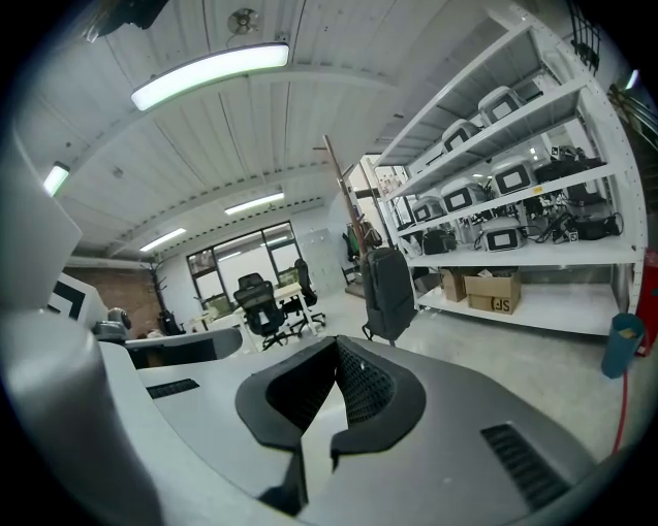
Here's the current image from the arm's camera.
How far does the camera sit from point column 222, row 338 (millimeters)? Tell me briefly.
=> Measured from the camera, point column 222, row 338 is 118 millimeters away.
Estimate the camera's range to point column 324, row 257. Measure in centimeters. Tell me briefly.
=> Point column 324, row 257 sits 436.3 centimeters from the camera.
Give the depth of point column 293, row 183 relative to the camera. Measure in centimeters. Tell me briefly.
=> The camera is separated from point column 293, row 183 by 329.9 centimeters.
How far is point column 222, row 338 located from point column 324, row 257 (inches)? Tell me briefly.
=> Point column 324, row 257 lies at a distance from point column 222, row 338 of about 167.4 inches.
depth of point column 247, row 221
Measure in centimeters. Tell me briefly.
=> From the lens, point column 247, row 221 is about 424.3 centimeters away.
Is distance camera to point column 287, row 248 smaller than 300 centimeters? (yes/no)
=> No.
